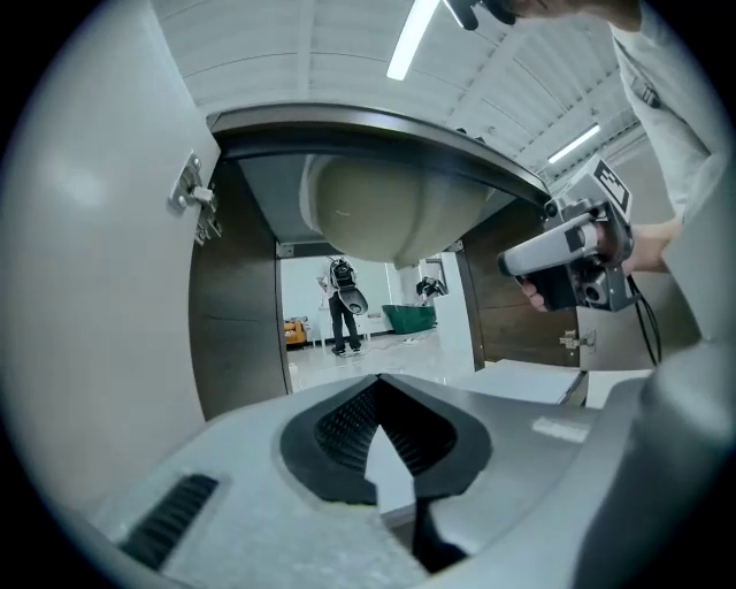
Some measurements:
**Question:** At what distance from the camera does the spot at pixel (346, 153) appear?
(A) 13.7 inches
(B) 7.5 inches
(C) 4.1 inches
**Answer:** B

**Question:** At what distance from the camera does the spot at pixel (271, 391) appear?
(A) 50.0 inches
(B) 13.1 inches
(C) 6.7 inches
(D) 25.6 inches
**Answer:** B

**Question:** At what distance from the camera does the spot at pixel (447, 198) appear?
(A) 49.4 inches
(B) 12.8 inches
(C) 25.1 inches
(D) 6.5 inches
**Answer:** B

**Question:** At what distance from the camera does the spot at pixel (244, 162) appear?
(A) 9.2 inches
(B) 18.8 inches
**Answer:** A

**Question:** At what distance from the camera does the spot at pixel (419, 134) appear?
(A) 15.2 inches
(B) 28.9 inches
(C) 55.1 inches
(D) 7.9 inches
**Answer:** D

